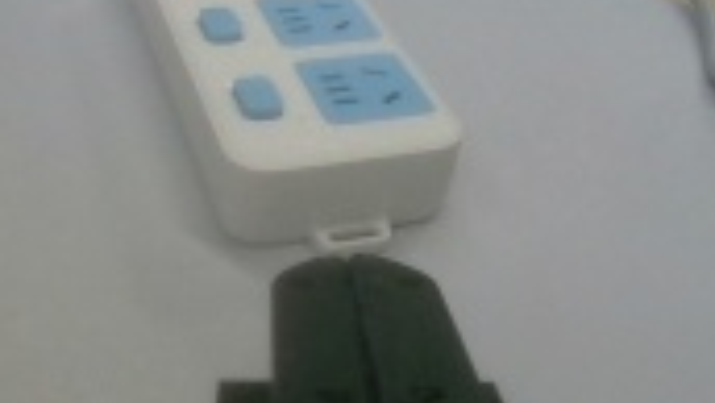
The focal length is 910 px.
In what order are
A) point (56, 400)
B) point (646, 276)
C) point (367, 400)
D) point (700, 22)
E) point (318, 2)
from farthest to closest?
point (700, 22), point (318, 2), point (646, 276), point (56, 400), point (367, 400)

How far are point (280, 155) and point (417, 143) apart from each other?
0.131 ft

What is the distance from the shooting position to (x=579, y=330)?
253 millimetres

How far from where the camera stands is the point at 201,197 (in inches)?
10.72

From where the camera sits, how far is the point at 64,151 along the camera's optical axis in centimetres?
28.1

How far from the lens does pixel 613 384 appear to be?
0.239m

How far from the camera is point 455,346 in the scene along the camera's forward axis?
9.5 cm

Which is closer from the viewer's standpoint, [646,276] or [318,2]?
[646,276]

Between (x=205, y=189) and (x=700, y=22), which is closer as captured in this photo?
(x=205, y=189)

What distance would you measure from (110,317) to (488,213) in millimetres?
121

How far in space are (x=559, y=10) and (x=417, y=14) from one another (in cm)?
6.4

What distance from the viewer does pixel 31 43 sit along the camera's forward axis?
12.83 inches

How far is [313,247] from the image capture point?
0.261 metres

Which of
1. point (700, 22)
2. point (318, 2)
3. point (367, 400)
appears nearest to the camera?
point (367, 400)

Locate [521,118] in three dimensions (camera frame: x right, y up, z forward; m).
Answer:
(0.057, 0.029, 0.330)

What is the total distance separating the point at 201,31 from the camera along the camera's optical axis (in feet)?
0.950

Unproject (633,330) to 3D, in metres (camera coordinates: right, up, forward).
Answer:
(0.075, -0.036, 0.256)

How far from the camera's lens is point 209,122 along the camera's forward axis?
0.257 meters

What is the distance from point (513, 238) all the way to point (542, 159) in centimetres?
4.4

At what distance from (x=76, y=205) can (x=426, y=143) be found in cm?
10.3

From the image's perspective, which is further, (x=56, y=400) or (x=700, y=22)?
(x=700, y=22)

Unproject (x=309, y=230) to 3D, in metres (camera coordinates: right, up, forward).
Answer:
(-0.014, -0.009, 0.259)

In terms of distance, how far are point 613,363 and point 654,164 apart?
0.322 ft
